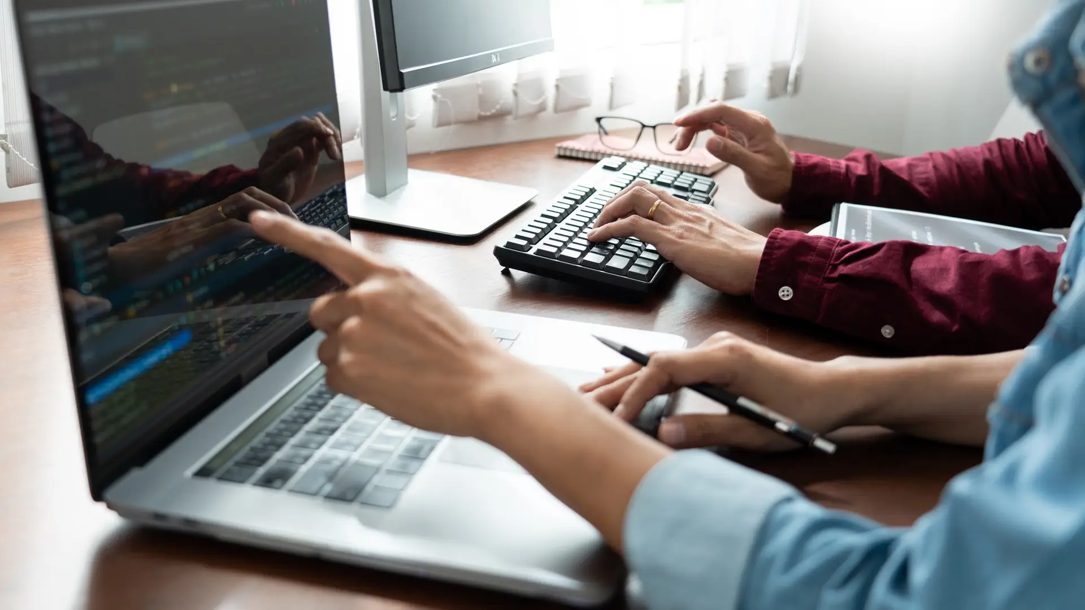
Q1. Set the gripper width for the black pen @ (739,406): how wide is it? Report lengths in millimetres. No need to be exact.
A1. 10 millimetres

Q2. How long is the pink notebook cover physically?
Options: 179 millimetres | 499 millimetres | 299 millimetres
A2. 179 millimetres

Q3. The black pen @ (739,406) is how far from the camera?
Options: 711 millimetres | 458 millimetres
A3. 711 millimetres

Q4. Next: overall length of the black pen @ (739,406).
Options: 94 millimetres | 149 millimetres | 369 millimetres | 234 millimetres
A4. 149 millimetres

